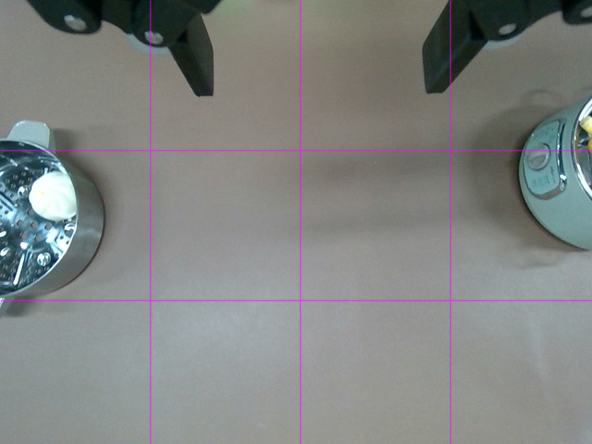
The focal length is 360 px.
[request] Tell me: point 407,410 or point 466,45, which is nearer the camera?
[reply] Point 466,45.
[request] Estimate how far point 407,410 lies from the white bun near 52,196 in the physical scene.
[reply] Around 65.0 cm.
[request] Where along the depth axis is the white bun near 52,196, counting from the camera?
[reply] Around 55.9 cm.
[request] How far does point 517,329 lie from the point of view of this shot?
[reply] Around 58.1 cm.
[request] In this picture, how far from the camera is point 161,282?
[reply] Around 57.6 cm.
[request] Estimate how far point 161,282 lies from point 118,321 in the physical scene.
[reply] Around 8.8 cm.
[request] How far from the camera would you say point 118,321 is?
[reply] Around 56.3 cm.
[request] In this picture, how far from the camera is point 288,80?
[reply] Around 64.8 cm.
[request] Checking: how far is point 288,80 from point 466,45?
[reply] Around 57.3 cm.
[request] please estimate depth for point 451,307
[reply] Around 58.4 cm.
